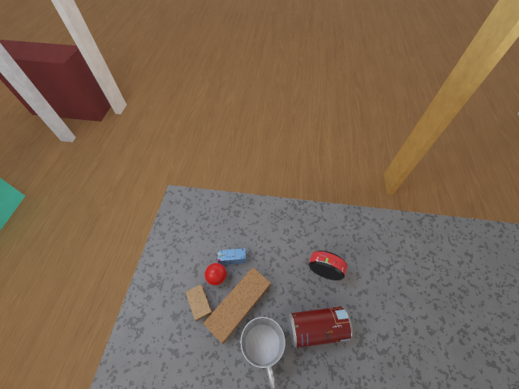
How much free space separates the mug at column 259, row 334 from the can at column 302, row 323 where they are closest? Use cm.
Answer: 1.9
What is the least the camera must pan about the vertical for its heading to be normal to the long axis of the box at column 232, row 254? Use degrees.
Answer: 5
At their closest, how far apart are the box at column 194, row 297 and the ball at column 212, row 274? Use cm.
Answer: 1.4
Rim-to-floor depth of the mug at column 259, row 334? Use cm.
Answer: 7.0
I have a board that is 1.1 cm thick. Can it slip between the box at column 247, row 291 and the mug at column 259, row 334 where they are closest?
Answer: yes
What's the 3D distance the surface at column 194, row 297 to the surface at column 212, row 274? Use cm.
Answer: 6.7
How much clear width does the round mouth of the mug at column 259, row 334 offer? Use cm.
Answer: 8.3
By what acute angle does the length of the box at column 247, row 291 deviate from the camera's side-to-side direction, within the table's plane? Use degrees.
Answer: 50
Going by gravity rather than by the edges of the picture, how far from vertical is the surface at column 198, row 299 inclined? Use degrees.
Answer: 90
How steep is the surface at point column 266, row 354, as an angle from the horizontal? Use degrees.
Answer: 0
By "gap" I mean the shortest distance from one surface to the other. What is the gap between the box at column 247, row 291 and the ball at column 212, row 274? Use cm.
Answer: 3.1
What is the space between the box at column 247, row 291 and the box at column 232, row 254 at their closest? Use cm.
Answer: 2.6
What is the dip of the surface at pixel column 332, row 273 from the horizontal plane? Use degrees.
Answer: 89
